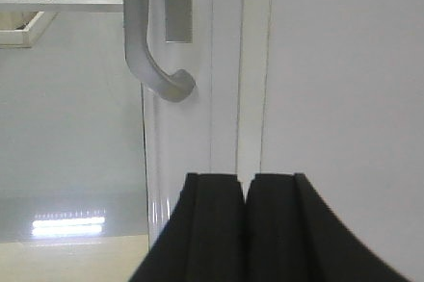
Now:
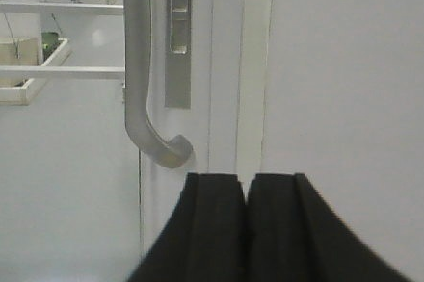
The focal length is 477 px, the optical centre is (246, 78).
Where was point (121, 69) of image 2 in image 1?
[120, 2]
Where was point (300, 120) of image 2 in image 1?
[304, 54]
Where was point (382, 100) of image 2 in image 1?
[388, 33]
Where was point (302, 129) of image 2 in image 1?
[306, 63]
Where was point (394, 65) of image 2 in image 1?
out of view
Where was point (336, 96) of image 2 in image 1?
[341, 29]
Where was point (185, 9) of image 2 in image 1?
out of view
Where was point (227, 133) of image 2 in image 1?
[230, 67]
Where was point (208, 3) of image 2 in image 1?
out of view
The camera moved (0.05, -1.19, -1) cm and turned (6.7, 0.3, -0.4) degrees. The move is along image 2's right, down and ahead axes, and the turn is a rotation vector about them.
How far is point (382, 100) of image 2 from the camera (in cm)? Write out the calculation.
In image 1: (388, 33)
Lens distortion: small
Without the rotation = (388, 33) rotated by (-6.7, -0.3, 0.4) degrees = (385, 90)
Shift in y = 90 − 100 = -10 px
Pixels from centre = 90 − 78 = 12 px
Depth = (focal length × move down − pixels from centre × move ahead) / shift = (477 × (-1.19) − 12 × (-1)) / (-10) = (-567.63 − (-12)) / (-10) = -555.63 / (-10) = 55.6 cm
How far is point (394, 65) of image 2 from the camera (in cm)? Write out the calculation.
In image 1: out of view, so can't triangulate
Estimated depth ≈ 54.3 cm
